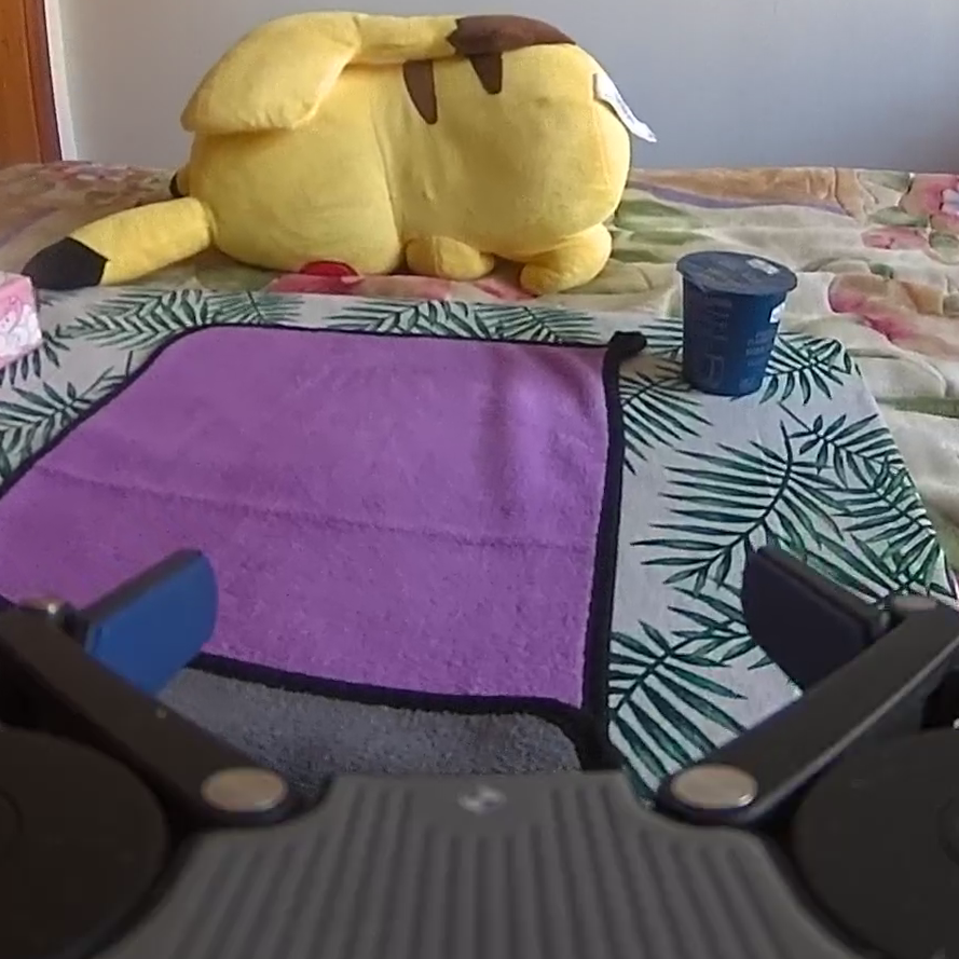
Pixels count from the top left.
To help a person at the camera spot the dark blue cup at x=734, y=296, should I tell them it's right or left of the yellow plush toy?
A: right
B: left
A
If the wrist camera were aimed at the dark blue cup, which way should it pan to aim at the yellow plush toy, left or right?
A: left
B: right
A
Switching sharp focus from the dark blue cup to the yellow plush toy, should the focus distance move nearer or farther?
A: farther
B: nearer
A
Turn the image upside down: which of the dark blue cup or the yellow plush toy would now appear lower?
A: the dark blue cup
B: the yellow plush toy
B
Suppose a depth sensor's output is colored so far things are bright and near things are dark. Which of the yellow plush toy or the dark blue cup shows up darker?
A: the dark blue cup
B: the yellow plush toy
A
